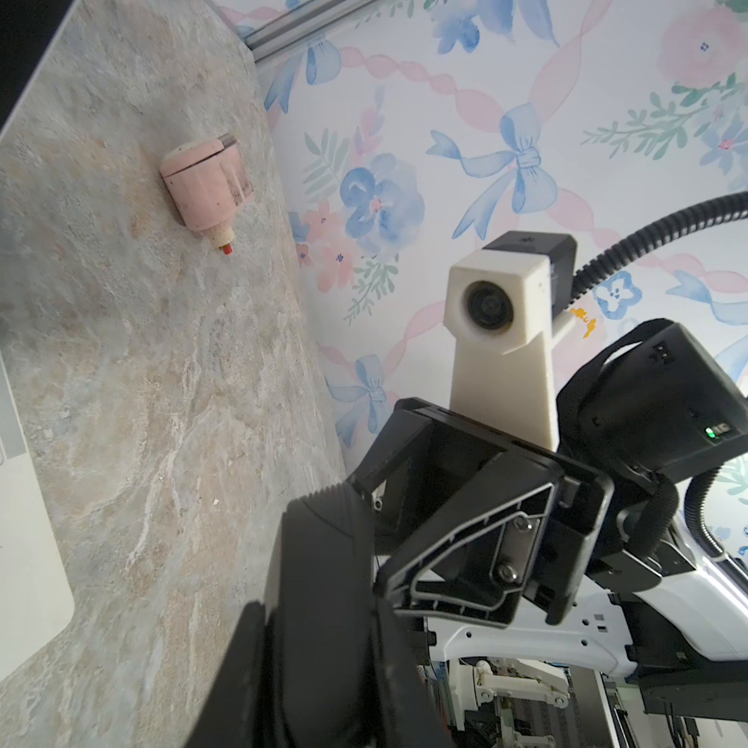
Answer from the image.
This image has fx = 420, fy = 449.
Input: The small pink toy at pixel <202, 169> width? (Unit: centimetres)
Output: 7.9 cm.
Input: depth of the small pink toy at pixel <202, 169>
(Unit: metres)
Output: 0.374 m.
